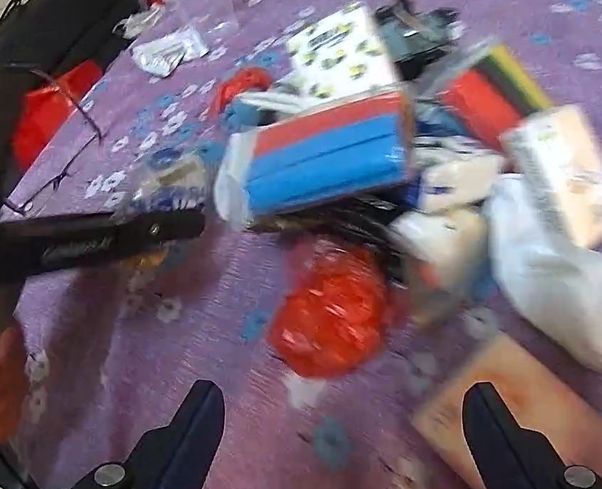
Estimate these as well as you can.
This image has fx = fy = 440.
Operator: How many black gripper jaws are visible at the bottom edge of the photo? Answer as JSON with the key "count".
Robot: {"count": 2}
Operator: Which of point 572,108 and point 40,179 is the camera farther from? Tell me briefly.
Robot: Point 40,179 is farther.
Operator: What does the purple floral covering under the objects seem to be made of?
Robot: It seems to be made of fabric.
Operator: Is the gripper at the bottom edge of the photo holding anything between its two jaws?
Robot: No, there is nothing held between the two black jaws.
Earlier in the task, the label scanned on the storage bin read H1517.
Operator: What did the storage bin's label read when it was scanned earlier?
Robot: The storage bin's label read H1517.
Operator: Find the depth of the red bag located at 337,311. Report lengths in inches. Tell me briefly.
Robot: I'd say 7.6 in.
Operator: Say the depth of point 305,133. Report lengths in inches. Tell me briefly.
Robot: Looks like 8.0 in.
